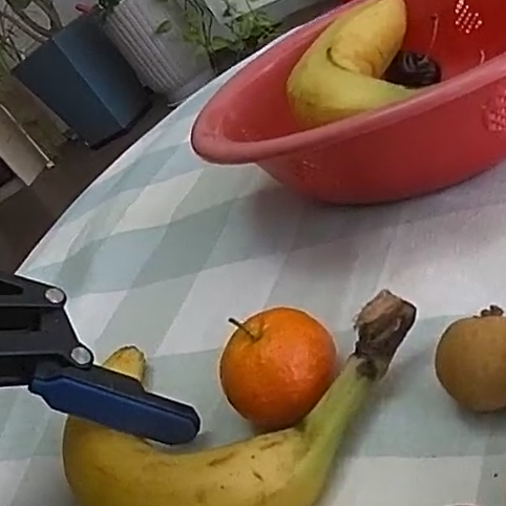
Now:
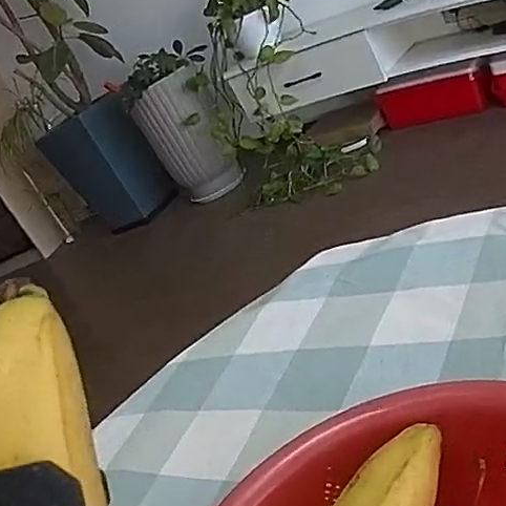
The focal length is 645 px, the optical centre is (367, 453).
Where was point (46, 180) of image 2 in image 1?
[24, 108]
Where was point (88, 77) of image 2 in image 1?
[58, 3]
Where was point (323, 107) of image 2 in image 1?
[290, 5]
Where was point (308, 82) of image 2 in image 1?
out of view
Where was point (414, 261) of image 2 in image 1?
out of view
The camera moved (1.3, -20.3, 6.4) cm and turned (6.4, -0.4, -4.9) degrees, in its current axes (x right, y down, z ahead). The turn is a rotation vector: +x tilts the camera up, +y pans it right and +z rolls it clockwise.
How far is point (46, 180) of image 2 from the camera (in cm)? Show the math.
In image 1: (24, 108)
Lens distortion: too large to triangulate
Depth by eye: about 253.3 cm
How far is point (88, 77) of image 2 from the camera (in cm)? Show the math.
In image 1: (58, 3)
Lens distortion: too large to triangulate
Depth by eye: about 209.7 cm
